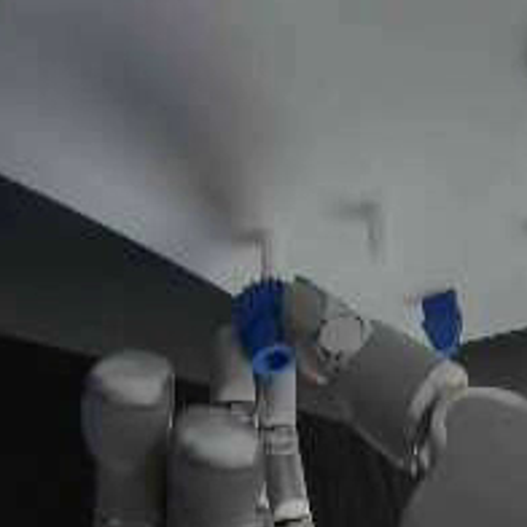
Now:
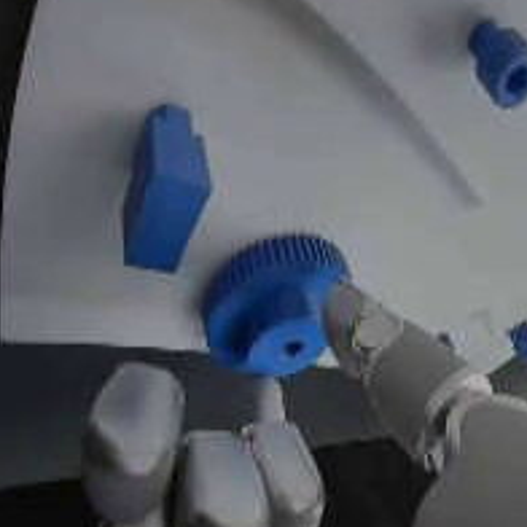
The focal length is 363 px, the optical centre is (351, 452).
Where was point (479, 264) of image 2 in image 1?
[355, 46]
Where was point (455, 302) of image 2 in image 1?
[303, 145]
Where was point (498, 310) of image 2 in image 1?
[404, 233]
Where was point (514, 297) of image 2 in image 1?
[438, 218]
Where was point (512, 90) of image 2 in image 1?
moved
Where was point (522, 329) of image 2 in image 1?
[444, 300]
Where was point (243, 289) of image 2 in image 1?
moved
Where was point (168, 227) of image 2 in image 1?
moved
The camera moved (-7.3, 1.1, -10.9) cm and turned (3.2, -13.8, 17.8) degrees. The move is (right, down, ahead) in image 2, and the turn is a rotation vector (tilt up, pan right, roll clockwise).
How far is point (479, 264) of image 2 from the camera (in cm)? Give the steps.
Match in image 1: (355, 46)
Lens distortion: too large to triangulate
Depth: about 17.5 cm
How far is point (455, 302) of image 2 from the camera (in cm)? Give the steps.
Match in image 1: (303, 145)
Lens distortion: too large to triangulate
Depth: about 20.3 cm
